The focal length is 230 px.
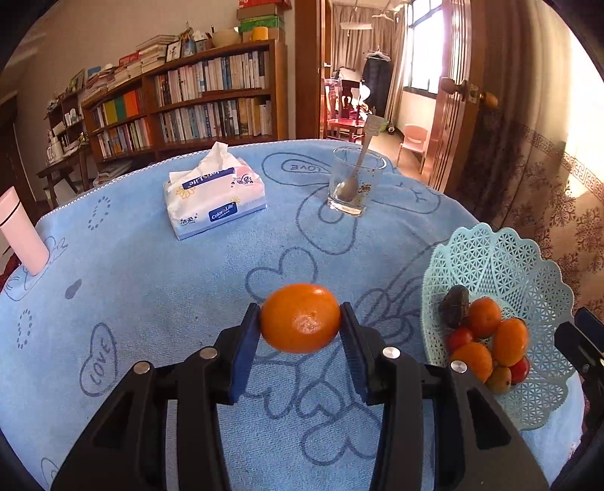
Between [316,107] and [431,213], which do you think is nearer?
[431,213]

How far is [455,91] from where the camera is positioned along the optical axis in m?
0.442

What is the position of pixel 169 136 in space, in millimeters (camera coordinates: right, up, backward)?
(-816, 709, -1168)

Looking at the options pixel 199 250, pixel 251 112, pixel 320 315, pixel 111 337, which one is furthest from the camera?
pixel 251 112

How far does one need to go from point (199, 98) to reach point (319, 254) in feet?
4.044

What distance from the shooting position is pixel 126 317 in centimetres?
18.1

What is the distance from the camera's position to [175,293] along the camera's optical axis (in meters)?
0.208

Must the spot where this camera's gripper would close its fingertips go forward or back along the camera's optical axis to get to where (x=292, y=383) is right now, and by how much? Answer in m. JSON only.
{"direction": "forward", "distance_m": 0.026}

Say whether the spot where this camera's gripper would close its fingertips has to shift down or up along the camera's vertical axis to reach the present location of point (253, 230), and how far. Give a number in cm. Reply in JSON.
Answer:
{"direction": "up", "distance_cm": 5.7}

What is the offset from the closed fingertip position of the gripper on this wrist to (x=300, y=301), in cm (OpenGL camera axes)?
(0.1, 1.1, 2.6)

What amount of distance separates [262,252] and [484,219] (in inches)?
38.65

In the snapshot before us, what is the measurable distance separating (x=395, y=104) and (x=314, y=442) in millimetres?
4685

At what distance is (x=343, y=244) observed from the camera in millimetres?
261

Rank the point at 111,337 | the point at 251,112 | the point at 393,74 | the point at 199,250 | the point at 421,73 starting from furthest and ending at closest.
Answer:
the point at 393,74 → the point at 421,73 → the point at 251,112 → the point at 199,250 → the point at 111,337

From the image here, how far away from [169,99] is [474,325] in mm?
1577

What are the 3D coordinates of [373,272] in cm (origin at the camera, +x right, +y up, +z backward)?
(7.7, -2.4, -23.4)

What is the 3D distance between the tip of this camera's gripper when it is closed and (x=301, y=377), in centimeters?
7.0

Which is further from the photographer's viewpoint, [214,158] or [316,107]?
[316,107]

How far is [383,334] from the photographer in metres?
0.186

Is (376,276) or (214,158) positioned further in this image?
(214,158)

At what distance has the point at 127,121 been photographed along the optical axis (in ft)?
3.599

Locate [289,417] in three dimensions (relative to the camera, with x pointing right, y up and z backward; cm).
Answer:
(-0.8, -12.2, -13.7)

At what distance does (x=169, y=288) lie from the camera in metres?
0.211

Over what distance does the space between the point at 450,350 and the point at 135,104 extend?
1838mm

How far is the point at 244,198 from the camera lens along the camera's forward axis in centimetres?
28.1

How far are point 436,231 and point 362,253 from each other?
12.1 cm

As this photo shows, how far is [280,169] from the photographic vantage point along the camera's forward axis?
382mm
